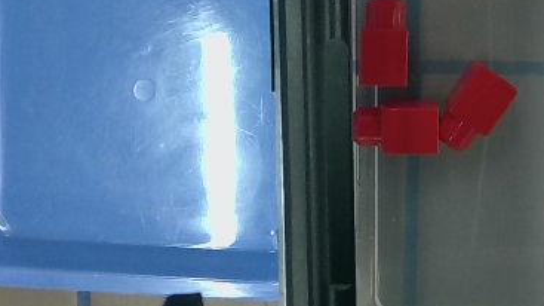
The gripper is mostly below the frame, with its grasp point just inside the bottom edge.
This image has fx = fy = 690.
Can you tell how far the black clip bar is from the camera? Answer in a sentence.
It's about 0.305 m away.
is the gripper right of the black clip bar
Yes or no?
Yes
